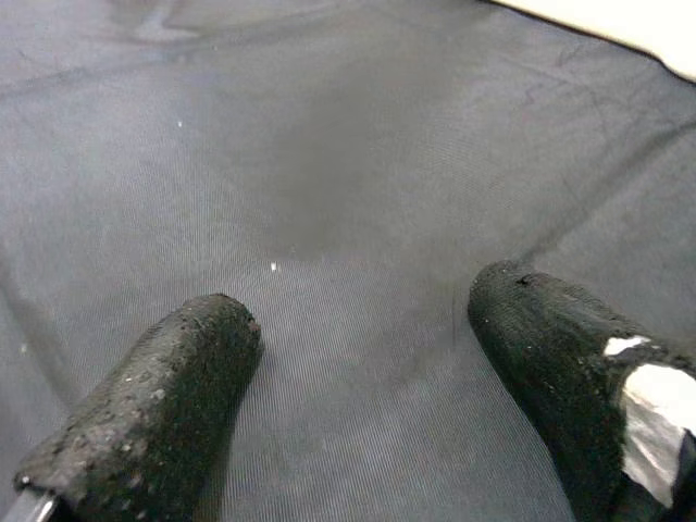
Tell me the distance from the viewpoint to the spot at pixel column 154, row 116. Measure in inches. Depth: 6.6in.
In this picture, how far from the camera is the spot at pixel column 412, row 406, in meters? 0.097m.
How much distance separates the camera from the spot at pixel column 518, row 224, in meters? Close to 0.133m.
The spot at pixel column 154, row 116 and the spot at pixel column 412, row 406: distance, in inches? It comes to 5.6in.
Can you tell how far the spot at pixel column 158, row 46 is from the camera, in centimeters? That's 20.0cm.
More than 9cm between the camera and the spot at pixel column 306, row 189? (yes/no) yes
